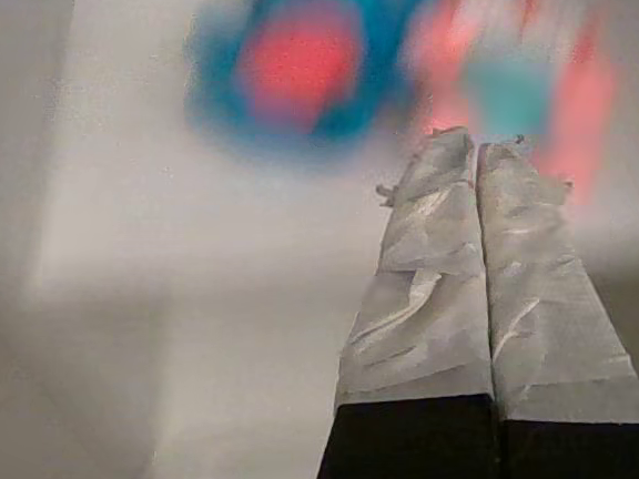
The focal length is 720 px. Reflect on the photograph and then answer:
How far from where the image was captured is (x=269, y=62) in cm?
50.3

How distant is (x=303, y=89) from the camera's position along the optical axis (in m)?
0.499

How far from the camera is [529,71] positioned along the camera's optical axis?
465 millimetres

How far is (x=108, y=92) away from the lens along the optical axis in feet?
1.715

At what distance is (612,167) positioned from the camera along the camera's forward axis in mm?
503

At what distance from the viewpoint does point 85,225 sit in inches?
18.37

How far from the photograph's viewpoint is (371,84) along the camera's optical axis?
49.9 cm

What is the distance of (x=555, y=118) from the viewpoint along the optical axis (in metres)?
0.461

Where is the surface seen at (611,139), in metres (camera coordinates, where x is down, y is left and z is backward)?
(-0.075, -0.220, -0.516)

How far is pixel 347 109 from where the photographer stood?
501mm

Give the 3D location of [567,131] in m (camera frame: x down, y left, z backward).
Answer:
(-0.072, -0.166, -0.462)
